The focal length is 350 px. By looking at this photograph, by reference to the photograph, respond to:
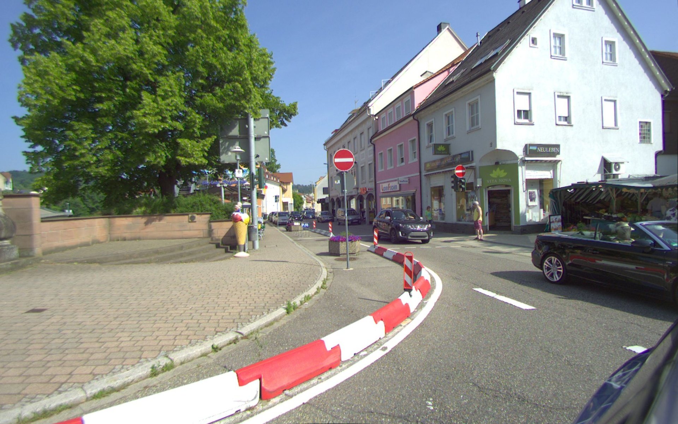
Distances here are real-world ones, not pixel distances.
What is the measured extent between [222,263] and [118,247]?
380cm

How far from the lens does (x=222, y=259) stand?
11852 mm

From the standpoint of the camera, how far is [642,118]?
19292 millimetres

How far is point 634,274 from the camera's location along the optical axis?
580cm

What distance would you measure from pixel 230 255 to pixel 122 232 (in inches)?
178

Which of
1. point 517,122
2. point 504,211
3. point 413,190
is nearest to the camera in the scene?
point 517,122

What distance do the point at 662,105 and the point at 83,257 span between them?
28102 mm

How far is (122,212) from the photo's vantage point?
45.4ft

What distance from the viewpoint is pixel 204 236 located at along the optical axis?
14.0m

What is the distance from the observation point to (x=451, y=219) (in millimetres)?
20547

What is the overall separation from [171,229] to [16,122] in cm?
923

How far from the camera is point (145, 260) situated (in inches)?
385

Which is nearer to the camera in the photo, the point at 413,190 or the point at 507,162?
the point at 507,162

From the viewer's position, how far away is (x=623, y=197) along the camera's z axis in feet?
58.4

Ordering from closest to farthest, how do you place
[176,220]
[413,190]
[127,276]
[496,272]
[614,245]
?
[614,245]
[127,276]
[496,272]
[176,220]
[413,190]

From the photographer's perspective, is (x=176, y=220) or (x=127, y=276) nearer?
(x=127, y=276)

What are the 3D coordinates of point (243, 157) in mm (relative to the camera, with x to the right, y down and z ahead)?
(-4036, -2164, 15504)

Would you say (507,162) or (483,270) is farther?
(507,162)

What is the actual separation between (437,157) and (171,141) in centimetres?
1503

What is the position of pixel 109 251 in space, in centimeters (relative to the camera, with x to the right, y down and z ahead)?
(-663, 122, 1032)

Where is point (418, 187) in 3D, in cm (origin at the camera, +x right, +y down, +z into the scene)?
(584, -140, 2445)

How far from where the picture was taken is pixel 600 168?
18397 mm

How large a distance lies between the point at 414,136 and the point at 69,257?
20.8 meters
